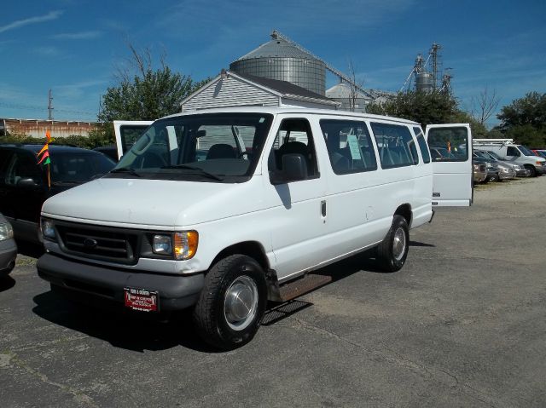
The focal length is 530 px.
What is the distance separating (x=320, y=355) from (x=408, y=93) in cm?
2907

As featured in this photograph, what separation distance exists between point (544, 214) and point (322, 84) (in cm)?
2134

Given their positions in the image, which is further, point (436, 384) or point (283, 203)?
point (283, 203)

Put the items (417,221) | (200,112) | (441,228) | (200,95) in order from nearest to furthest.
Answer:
1. (200,112)
2. (417,221)
3. (441,228)
4. (200,95)

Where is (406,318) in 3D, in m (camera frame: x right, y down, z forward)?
(1.38, 1.19, 5.42)

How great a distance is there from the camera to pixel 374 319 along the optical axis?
538 cm

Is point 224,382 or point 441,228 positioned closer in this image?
point 224,382

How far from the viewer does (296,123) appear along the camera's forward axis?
545 centimetres

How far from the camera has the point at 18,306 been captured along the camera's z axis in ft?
18.9

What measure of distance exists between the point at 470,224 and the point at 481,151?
19.2 metres

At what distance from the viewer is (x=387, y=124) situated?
7.29 meters

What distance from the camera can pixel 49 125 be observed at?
49.5 meters

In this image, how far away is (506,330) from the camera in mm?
5102

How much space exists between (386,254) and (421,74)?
54.2m

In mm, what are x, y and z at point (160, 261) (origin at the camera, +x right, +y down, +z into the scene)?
(-868, 449, 4062)

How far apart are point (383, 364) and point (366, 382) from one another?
375 millimetres

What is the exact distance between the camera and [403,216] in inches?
300

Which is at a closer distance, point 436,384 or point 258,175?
point 436,384

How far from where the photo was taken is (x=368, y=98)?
1350 inches

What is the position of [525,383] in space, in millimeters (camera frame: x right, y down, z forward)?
(1902, 1358, 3961)

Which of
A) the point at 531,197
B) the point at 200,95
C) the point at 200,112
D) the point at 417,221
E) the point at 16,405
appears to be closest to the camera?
the point at 16,405

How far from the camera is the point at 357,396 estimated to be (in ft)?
12.3

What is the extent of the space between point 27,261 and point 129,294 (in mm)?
4566
